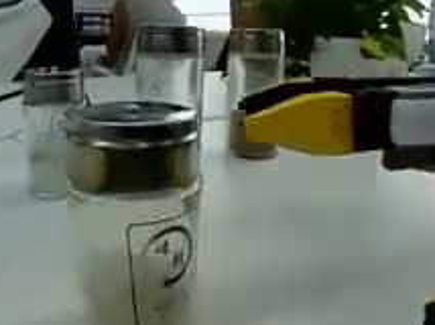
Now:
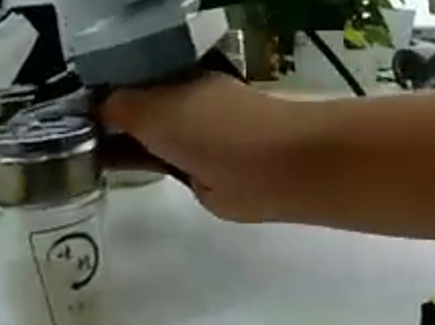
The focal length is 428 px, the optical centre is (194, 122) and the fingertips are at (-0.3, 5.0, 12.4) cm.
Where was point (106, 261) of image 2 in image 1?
[196, 257]
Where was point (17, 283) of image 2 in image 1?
[98, 277]
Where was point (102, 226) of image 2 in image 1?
[197, 221]
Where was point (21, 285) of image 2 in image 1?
[103, 280]
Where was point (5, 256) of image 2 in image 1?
[86, 247]
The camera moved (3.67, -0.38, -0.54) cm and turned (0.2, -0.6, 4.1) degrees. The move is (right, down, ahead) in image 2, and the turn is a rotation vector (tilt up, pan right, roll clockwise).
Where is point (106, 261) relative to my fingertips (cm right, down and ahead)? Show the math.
In image 1: (196, 257)
Lens distortion: small
Corrected for the turn = (196, 257) rotated by (-0.2, 0.6, -4.1) degrees = (210, 258)
Shift in x = 210 - 106 = 104 px
Pixels from centre = 210 - 194 = 16 px
Depth = (focal length * move right - pixels from centre * move ahead) / shift = (428 * 3.67 - 16 * (-0.54)) / 104 = (1570.76 - (-8.64)) / 104 = 1579.4 / 104 = 15.2 cm
Right of the camera ≈ -3.3 cm
Down from the camera ≈ 5.2 cm
From the fingertips = (right, down, depth) - fingertips = (-3.3, 5.2, 15.2) - (-0.3, 5.0, 12.4) = (-3.0, 0.2, 2.8) cm
Between the fingers? no
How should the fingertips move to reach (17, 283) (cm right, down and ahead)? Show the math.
In image 1: (98, 277)
Lens distortion: too large to triangulate
Depth by eye ≈ 13.4 cm
Right of the camera ≈ -6.2 cm
Down from the camera ≈ 5.7 cm
From the fingertips = (right, down, depth) - fingertips = (-6.2, 5.7, 13.4) - (-0.3, 5.0, 12.4) = (-5.9, 0.7, 1.0) cm
Between the fingers? no
